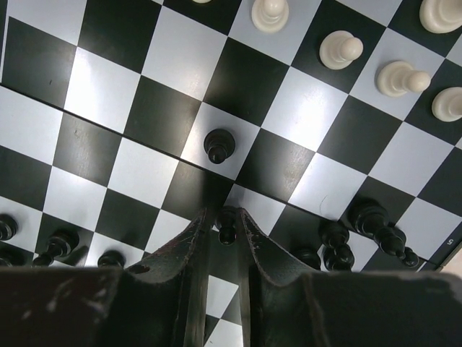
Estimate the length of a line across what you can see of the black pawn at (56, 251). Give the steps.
Real span ≈ 1.1 cm
Edge pixels: (47, 243), (62, 256)
Apparent span = √((62 - 47)² + (256 - 243)²) = 20 px
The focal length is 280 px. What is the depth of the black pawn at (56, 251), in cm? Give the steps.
Distance = focal length × real span / apparent span = 280 × 1.1 / 20 = 15.4 cm
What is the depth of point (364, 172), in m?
0.15
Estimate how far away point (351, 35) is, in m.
0.12
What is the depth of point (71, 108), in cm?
14.1
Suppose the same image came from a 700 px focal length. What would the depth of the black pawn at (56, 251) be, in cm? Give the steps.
Distance = focal length × real span / apparent span = 700 × 1.1 / 20 = 38.5 cm
